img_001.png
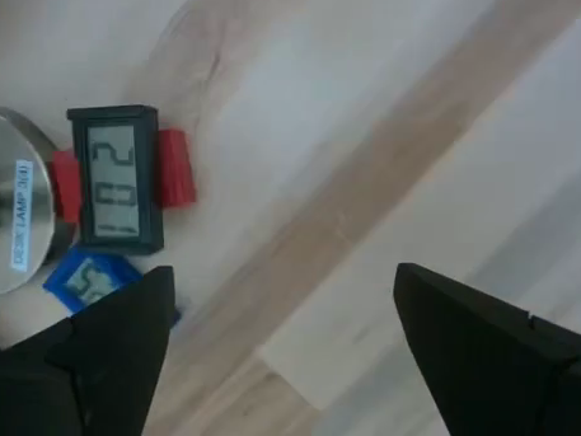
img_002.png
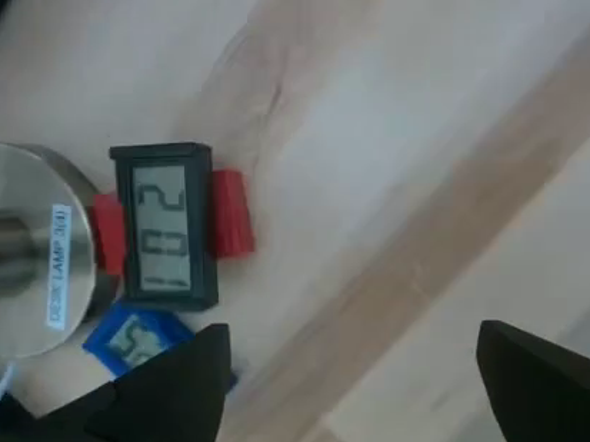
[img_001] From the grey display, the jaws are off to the right as seen in the photo.
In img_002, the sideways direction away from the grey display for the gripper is right.
